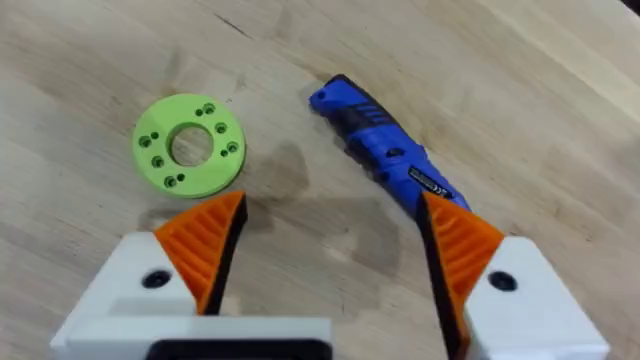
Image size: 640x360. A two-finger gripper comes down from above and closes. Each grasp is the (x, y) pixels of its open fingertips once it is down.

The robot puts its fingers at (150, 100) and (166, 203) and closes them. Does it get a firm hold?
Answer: Yes

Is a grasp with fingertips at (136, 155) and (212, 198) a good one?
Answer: No

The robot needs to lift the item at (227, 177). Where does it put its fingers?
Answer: [[177, 218], [200, 139]]

